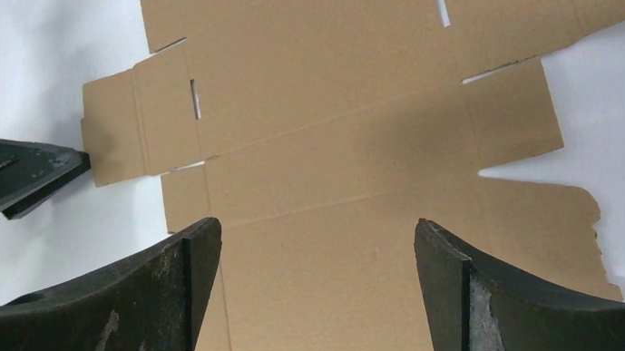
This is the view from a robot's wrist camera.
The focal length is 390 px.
left or right to line up w/ the cardboard seen at (348, 127)?

right

how far do the fingers have to go forward to get to the cardboard seen at (348, 127)
Report lengths in centimeters. A rough figure will do. Just the number.

9

